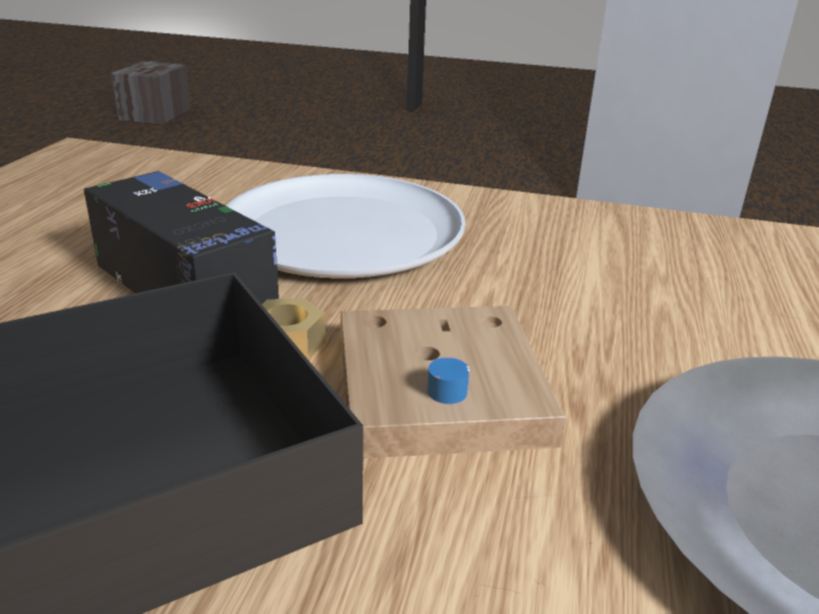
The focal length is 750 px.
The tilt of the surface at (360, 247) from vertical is 90°.
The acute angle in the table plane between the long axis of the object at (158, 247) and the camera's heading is 46°.
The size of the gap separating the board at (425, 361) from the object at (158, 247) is 48 mm.
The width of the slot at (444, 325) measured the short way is 5 mm.
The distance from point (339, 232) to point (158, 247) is 171 mm.
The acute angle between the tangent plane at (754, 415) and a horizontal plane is 21°.
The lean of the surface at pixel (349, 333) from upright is 89°.
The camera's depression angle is 30°.
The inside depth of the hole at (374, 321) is 6 mm.
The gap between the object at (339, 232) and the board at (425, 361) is 58 mm.
